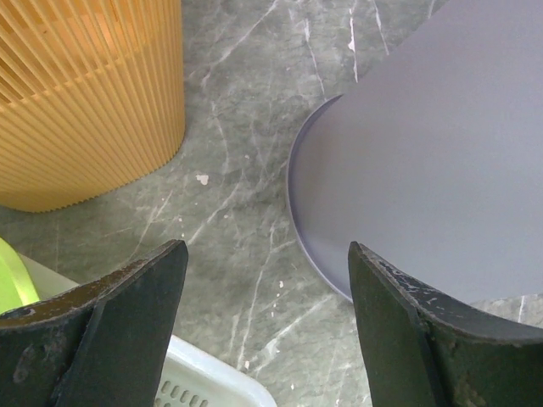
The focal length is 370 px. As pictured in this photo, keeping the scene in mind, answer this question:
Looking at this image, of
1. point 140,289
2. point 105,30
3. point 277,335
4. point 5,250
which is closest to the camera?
point 140,289

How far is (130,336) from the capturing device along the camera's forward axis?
0.098 meters

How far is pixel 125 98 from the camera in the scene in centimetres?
22.2

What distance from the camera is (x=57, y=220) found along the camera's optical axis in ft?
1.170

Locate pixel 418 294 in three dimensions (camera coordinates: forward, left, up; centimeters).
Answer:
(9.0, -3.7, -2.3)

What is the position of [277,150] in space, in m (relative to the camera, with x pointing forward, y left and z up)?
(0.407, -0.008, 0.059)

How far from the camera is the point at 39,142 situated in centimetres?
21.9

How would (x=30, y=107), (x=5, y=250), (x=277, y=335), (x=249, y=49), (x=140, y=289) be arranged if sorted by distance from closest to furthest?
(x=140, y=289) < (x=30, y=107) < (x=5, y=250) < (x=277, y=335) < (x=249, y=49)

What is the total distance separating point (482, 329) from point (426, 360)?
13 millimetres

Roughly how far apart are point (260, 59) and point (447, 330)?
41.7 cm

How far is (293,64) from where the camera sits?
43.6cm

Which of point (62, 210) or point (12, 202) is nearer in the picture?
point (12, 202)

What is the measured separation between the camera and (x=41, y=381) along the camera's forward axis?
63 mm

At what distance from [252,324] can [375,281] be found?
0.273 m

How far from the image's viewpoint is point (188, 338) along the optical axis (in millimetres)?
348

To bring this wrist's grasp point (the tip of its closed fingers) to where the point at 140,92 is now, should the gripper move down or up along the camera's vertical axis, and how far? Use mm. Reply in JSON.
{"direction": "up", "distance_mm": 87}

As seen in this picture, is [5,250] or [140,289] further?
[5,250]

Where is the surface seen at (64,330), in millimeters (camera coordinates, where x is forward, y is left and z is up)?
(69, 39, -24)

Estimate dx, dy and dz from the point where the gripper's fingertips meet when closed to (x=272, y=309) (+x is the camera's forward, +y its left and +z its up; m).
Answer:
(0.216, -0.004, -0.087)

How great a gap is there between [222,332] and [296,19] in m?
0.375

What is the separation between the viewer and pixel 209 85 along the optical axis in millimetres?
414

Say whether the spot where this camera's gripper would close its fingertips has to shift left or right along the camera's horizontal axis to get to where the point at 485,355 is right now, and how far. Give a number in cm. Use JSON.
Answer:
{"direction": "right", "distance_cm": 3.2}

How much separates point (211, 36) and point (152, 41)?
256 millimetres

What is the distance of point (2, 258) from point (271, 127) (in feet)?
0.910

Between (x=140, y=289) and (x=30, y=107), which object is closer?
(x=140, y=289)

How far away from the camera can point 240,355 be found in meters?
0.350

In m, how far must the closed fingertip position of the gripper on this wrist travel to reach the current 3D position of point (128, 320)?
0.065
